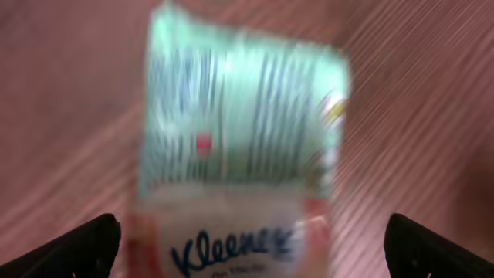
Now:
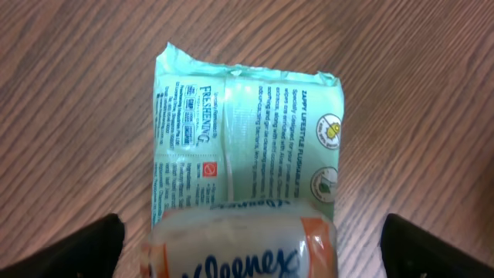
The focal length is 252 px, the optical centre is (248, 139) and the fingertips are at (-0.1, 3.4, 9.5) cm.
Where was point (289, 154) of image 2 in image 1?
[289, 132]
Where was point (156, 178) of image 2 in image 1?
[146, 151]
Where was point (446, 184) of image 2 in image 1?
[429, 180]
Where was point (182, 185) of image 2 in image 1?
[173, 158]
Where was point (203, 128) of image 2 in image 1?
[200, 100]
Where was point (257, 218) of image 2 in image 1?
[255, 195]
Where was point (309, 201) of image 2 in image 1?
[306, 183]
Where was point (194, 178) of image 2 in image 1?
[186, 152]
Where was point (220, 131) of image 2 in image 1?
[218, 104]
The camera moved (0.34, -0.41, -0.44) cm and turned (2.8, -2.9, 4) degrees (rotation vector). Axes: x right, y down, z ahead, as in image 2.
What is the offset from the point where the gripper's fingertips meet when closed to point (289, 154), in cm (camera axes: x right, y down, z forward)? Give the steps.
Match in image 1: (289, 132)
Lens distortion: small
Without the rotation = (289, 132) rotated by (-2.8, 2.9, -4) degrees = (302, 141)
Disparity in x = 302 - 289 = 13 px
Pixels from centre = 302 - 248 = 54 px
Depth = (focal length × move right - pixels from centre × move ahead) / disparity = (252 × 0.34 - 54 × (-0.44)) / 13 = (85.68 - (-23.76)) / 13 = 109.44 / 13 = 8.4 cm
Right of the camera = (x - centre x) × depth / focal length = (289 - 248) × 8.4 / 252 = 1.4 cm
Down from the camera = (y - centre y) × depth / focal length = (154 - 139) × 8.4 / 252 = 0.5 cm
From the fingertips = (right, down, depth) - fingertips = (1.4, 0.5, 8.4) - (-0.1, 3.4, 9.5) = (1.5, -2.9, -1.1) cm
Between the fingers? no
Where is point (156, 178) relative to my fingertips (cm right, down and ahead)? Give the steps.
Match in image 1: (146, 151)
Lens distortion: small
Without the rotation = (146, 151) rotated by (-2.8, 2.9, -4) degrees = (162, 170)
Disparity in y = 170 - 178 = -8 px, too small to triangulate
Depth by eye ≈ 9.0 cm
Right of the camera = (x - centre x) × depth / focal length = (156 - 248) × 9.0 / 252 = -3.3 cm
Down from the camera = (y - centre y) × depth / focal length = (178 - 139) × 9.0 / 252 = 1.4 cm
From the fingertips = (right, down, depth) - fingertips = (-3.3, 1.4, 9.0) - (-0.1, 3.4, 9.5) = (-3.2, -2.0, -0.5) cm
Between the fingers? no
